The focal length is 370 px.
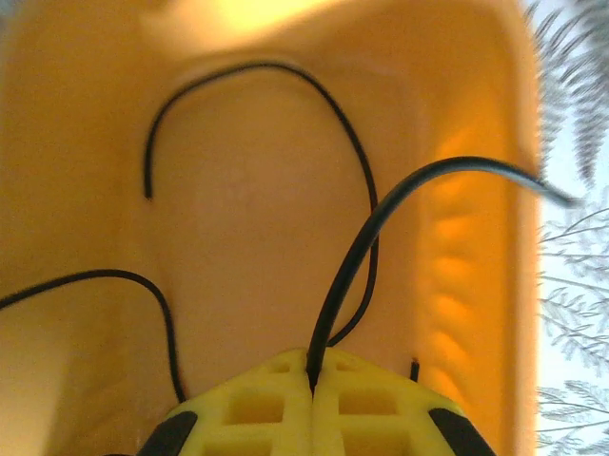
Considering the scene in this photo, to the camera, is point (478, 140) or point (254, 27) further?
point (254, 27)

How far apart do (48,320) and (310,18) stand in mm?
147

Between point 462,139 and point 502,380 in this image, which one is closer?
point 502,380

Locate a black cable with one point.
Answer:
[381,214]

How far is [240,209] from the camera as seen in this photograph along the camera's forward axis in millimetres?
168

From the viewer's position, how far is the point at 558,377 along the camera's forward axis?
0.497 feet

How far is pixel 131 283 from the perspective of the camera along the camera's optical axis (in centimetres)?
17.0

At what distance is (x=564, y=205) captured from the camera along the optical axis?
0.501 ft

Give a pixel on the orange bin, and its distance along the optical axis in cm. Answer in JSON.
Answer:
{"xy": [258, 238], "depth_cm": 16.7}

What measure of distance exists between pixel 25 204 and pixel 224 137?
0.081m

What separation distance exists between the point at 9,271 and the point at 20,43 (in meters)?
0.074

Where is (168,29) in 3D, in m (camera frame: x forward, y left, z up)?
(0.144, 0.054, 0.077)

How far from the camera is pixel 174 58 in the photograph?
159 millimetres

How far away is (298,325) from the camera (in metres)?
0.164

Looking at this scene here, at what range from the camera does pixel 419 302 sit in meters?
0.154

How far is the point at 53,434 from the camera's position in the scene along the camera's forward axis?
137mm

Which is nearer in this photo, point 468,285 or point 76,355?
point 468,285

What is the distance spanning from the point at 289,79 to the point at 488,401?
0.143 m

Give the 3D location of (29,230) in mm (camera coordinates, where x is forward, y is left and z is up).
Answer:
(126, 95, -1)
